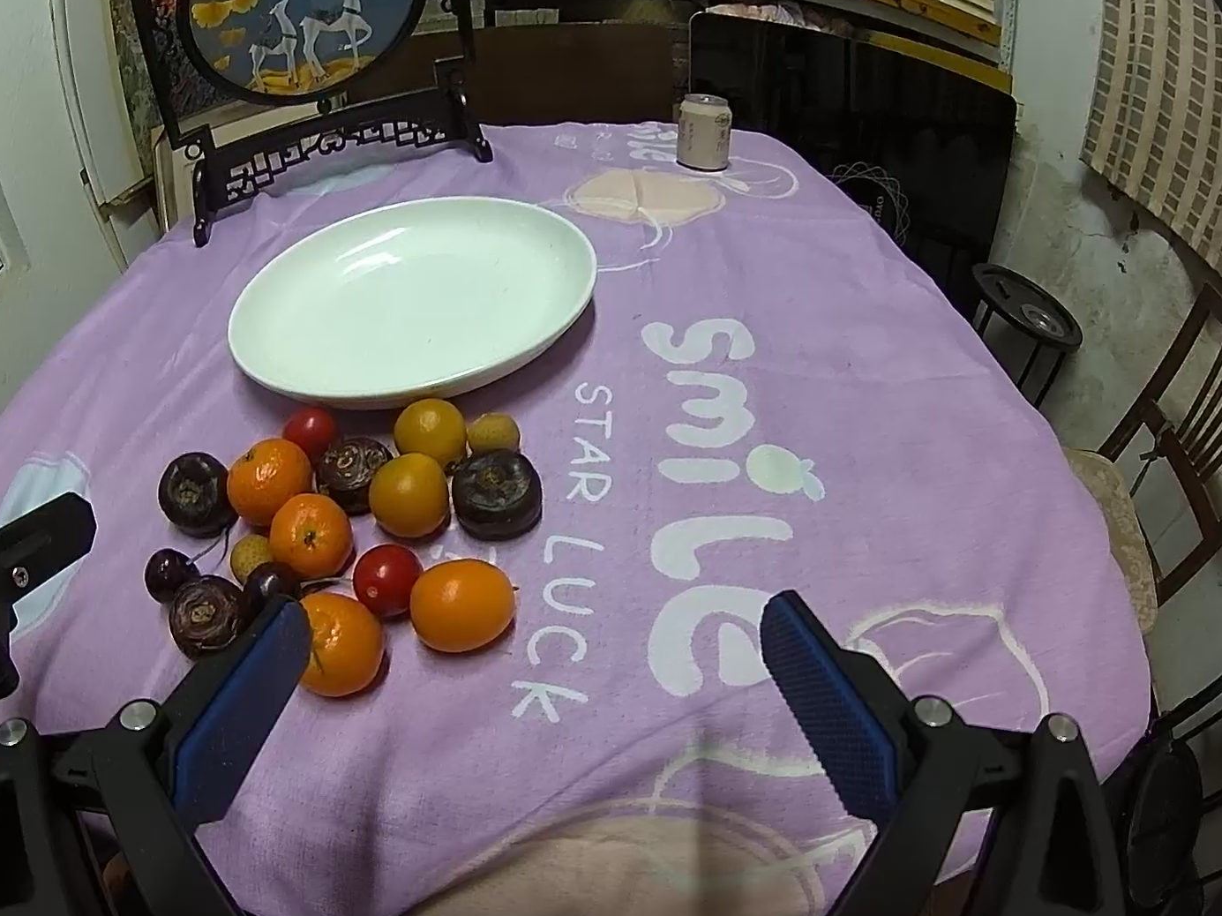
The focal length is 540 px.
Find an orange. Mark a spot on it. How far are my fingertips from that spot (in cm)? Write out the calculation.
Where the fingertips would meet: pixel (544, 593), depth ≈ 12.9 cm
Orange: pixel (459, 602), depth ≈ 18.8 cm
Ahead = object depth − fingertip depth = 18.8 − 12.9 = 5.9 cm
Right of the fingertips ≈ -3.0 cm
Down from the fingertips ≈ 2.1 cm
Straight-line distance = √(ahead² + right² + down²) = √(5.9² + (-3.0)² + 2.1²) = 6.9 cm
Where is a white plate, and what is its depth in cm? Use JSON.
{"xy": [395, 304], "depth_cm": 36.8}
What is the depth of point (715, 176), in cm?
54.1
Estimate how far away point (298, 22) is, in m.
0.45
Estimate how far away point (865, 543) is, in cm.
21.9
